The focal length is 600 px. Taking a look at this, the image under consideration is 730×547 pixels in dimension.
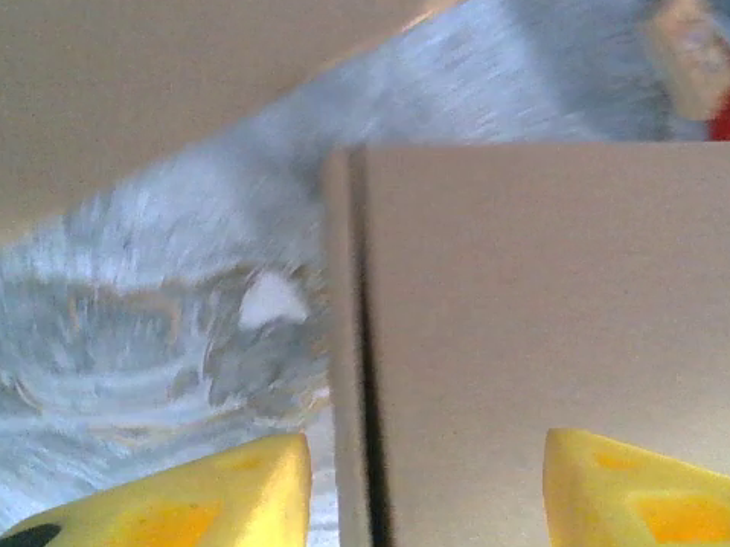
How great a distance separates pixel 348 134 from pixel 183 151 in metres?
0.051

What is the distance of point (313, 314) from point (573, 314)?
3.20 inches

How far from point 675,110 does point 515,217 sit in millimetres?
160

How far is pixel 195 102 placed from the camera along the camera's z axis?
0.164 m

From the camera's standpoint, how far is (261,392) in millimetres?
191

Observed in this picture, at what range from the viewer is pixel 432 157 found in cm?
17.0

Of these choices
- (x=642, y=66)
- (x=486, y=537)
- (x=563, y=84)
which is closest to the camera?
(x=486, y=537)

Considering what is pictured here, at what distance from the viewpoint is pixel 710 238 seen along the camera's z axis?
0.174 metres

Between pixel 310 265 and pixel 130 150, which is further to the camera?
pixel 310 265

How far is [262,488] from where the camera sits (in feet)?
0.244

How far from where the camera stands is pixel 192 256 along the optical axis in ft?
0.571

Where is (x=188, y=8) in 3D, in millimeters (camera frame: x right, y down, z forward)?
(-46, -70, 157)

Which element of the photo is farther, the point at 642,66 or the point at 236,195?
the point at 642,66

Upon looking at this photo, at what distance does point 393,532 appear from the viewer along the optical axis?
5.66 inches

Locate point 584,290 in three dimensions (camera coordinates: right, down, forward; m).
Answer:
(0.062, 0.005, 0.164)

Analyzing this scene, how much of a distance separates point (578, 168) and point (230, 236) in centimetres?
10.5

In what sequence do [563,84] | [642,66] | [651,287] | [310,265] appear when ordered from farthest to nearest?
1. [642,66]
2. [563,84]
3. [310,265]
4. [651,287]

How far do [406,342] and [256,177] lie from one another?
0.219 feet

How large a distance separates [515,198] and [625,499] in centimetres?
11.3

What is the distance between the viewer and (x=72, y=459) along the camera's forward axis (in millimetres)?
168

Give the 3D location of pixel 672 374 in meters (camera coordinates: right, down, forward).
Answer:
(0.086, 0.028, 0.162)

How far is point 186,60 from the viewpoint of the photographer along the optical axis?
15.9cm

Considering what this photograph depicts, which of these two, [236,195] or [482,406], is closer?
[482,406]
